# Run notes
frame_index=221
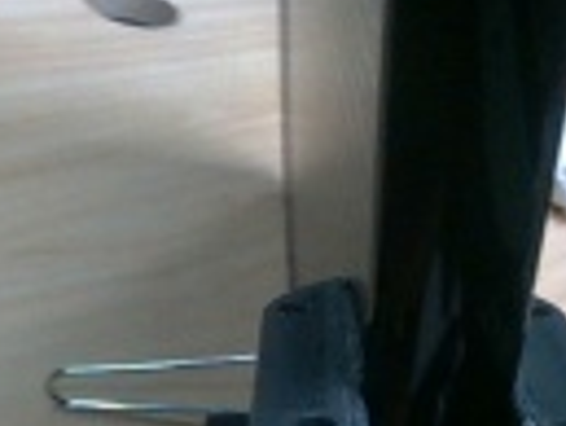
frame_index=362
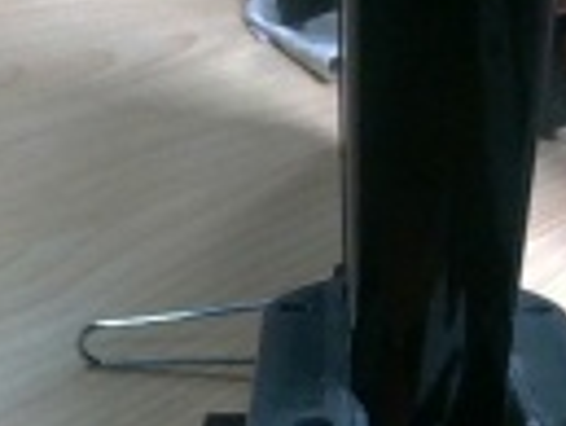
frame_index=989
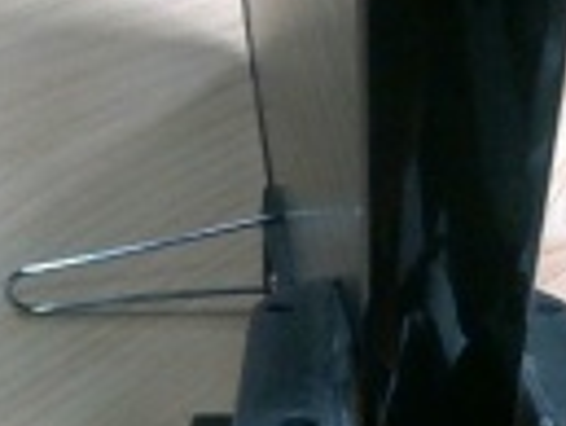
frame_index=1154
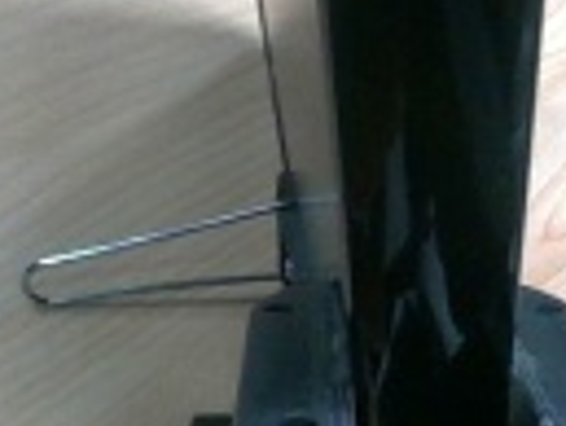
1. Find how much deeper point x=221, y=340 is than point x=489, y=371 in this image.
17.5cm
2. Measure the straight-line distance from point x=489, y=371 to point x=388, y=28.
3.0cm
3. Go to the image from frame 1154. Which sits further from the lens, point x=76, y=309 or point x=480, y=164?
Point x=76, y=309
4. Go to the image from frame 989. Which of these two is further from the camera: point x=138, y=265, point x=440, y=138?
Point x=138, y=265
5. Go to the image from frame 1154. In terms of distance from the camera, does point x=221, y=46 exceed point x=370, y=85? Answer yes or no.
Yes
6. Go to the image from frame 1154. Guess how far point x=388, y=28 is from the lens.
6.4cm
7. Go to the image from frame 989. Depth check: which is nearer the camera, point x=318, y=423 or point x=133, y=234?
Point x=318, y=423
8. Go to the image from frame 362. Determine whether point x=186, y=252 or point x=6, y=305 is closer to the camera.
Point x=6, y=305
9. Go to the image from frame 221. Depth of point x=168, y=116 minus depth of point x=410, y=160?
35.8cm
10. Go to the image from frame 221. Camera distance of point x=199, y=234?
36.3cm
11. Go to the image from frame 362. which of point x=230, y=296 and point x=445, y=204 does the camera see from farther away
Point x=230, y=296
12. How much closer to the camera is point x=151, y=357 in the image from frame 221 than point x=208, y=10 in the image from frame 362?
17.1cm
